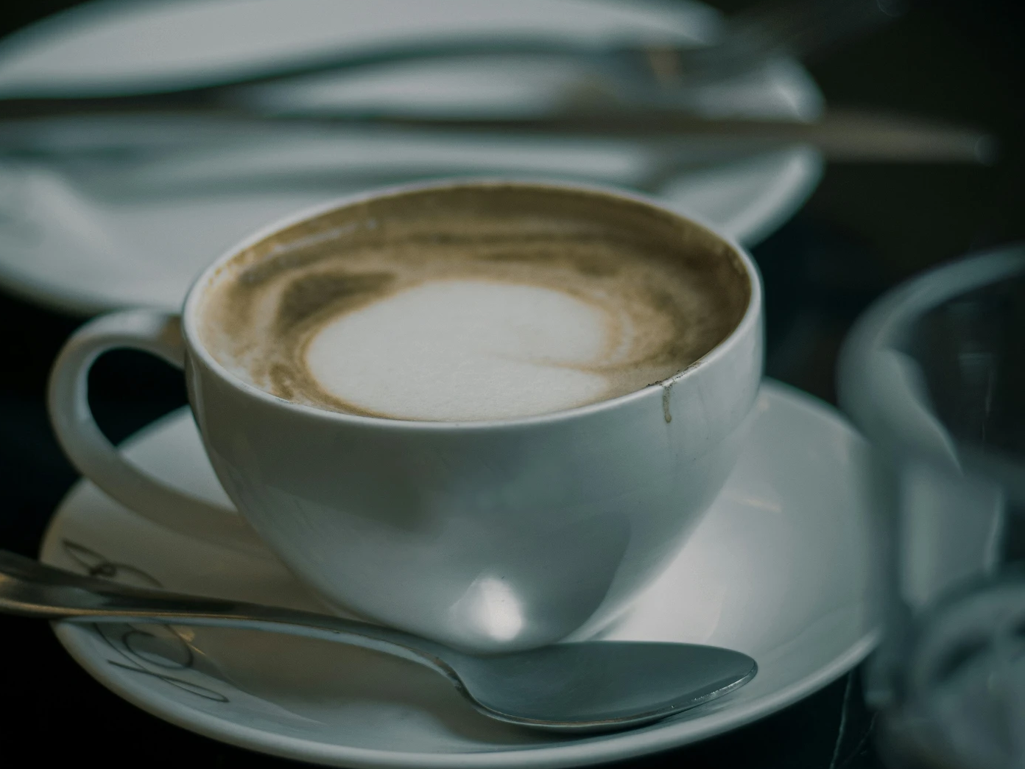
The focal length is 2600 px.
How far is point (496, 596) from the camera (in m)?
0.40
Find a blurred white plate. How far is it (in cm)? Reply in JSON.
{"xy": [287, 173], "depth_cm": 60.8}
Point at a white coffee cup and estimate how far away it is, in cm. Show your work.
Pixel: (437, 479)
Edges: (63, 448), (712, 500)
Size in the image = sqrt((712 - 63)^2 + (500 - 448)^2) = 651 px
Actual size: about 10.0 cm
Distance from the camera = focal length * actual size / size in the image = 2600 * 10.0 / 651 = 39.9 cm
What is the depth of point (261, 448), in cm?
40.2
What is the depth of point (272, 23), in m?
0.70
